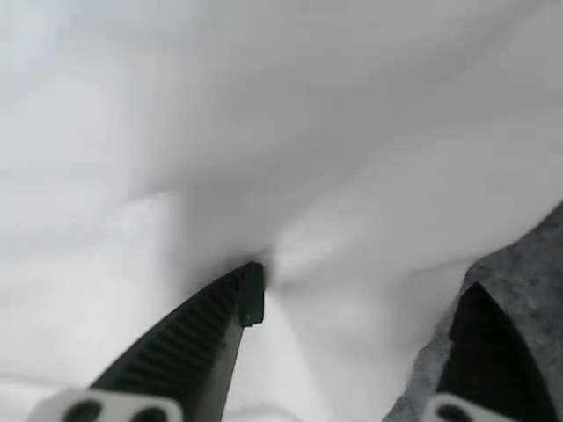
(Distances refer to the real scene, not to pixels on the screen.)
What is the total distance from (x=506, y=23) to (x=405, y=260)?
0.236 feet

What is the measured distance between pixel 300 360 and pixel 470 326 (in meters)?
0.072

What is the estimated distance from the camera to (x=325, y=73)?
10.5 cm

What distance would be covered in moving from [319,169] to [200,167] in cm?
3.5

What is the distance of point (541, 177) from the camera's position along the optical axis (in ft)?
0.381

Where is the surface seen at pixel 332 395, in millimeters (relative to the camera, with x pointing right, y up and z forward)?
(17, -72, 157)

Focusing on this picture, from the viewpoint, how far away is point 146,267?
0.133m

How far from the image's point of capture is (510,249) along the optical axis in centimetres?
12.7

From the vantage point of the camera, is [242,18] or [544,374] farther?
[544,374]

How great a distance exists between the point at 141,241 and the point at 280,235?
45mm

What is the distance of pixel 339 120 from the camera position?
0.361 ft

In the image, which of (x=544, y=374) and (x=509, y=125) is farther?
(x=544, y=374)

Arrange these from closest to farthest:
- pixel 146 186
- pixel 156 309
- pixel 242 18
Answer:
1. pixel 242 18
2. pixel 146 186
3. pixel 156 309

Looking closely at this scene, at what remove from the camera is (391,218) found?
123 millimetres

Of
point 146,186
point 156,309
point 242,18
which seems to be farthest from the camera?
point 156,309

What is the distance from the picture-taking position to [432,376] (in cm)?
15.1

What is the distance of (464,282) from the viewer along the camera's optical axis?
132 mm

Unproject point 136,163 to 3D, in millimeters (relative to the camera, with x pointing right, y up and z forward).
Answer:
(-45, 14, 117)

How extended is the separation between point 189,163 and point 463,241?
0.288 feet

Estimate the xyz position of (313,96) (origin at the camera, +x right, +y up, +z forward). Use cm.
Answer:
(0.6, 3.1, 10.7)

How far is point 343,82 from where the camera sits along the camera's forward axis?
10.6cm

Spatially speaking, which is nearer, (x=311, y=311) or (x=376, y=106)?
(x=376, y=106)

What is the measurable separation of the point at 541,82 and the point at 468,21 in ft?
0.086
